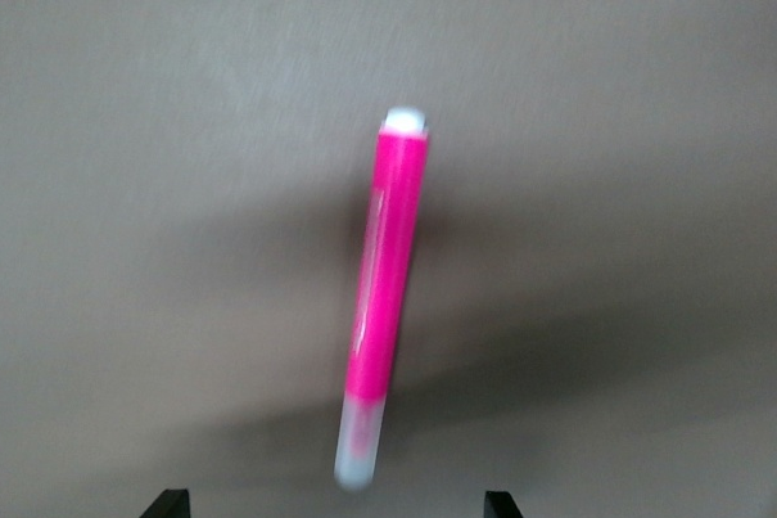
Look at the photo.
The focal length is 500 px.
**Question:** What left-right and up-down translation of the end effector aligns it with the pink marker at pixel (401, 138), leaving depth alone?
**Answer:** Right 0.8 in and up 4.5 in

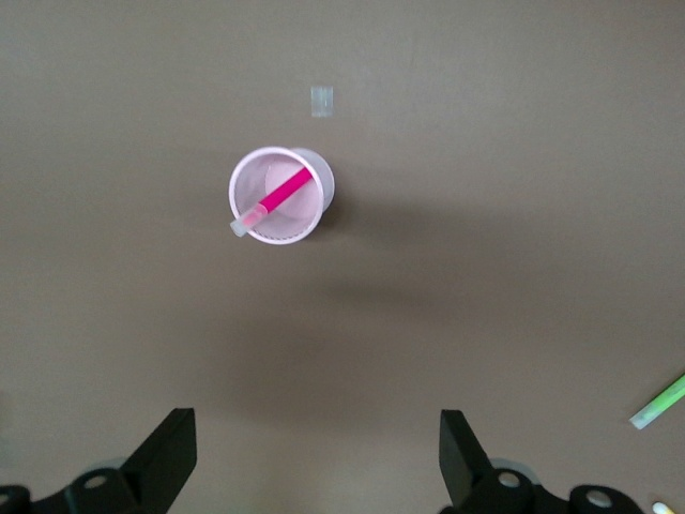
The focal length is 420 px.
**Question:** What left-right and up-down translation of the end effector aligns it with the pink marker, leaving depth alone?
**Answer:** Left 3.4 in and up 3.0 in

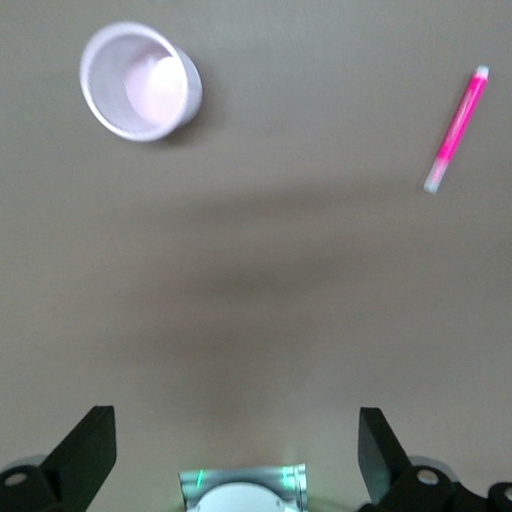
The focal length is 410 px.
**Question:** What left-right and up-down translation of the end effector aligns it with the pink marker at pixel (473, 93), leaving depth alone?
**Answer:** Right 8.8 in and up 8.3 in

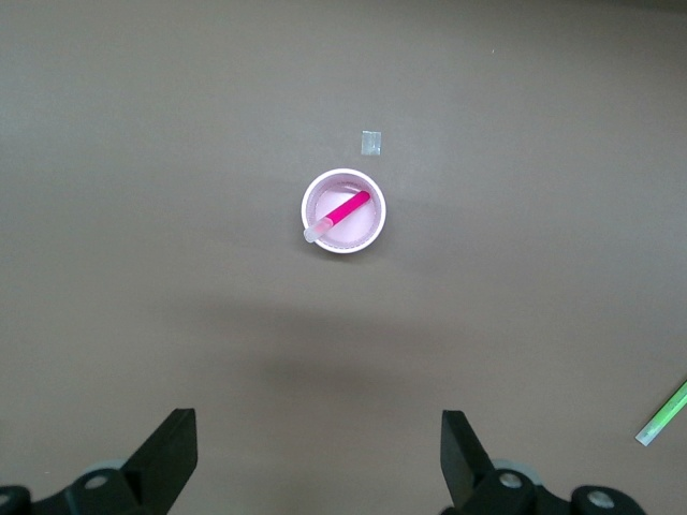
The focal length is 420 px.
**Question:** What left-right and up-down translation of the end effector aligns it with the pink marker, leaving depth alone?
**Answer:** Left 0.9 in and up 2.8 in

